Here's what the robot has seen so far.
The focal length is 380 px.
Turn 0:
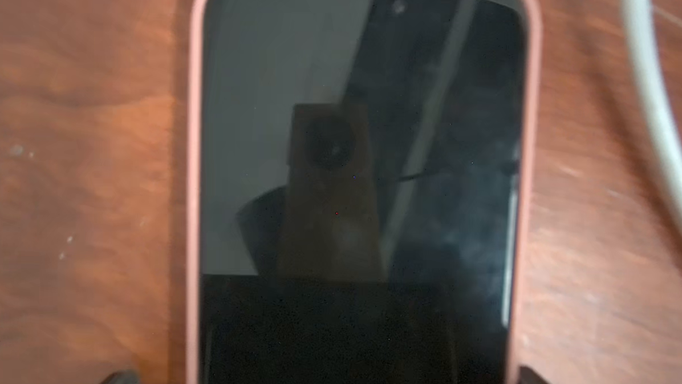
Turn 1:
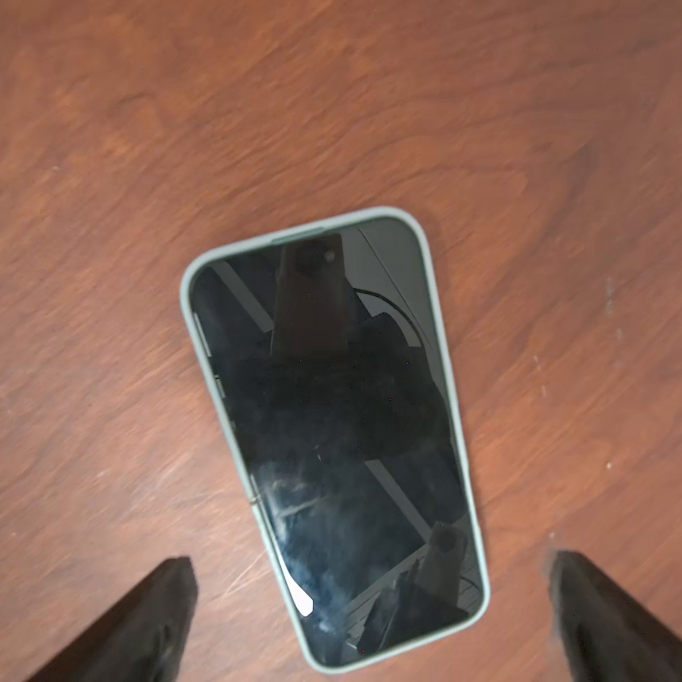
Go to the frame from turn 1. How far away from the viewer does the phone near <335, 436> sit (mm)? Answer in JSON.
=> {"estimate_mm": 130}
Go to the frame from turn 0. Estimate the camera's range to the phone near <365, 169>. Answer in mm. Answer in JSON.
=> {"estimate_mm": 91}
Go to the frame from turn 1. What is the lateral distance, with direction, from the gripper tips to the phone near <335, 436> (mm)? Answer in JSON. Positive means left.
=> {"left_mm": 14}
